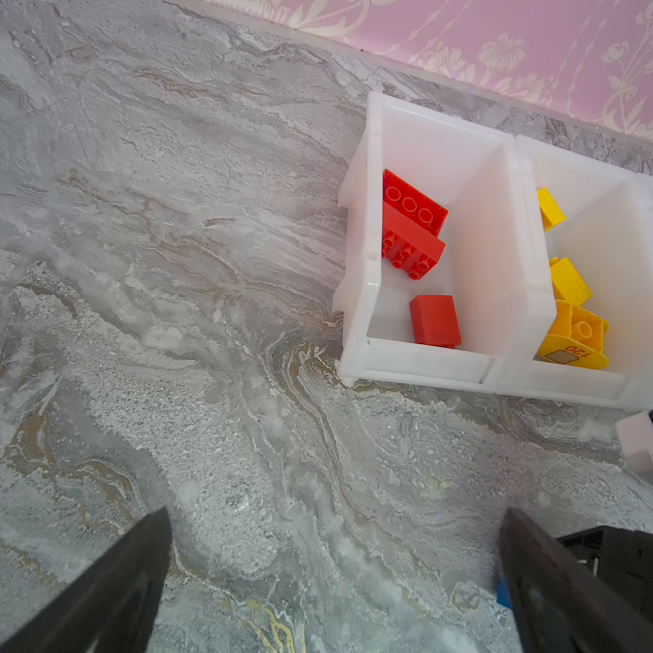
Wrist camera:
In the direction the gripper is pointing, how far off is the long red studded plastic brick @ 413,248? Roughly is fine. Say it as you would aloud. nine inches
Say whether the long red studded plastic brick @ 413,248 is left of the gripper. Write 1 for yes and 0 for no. 0
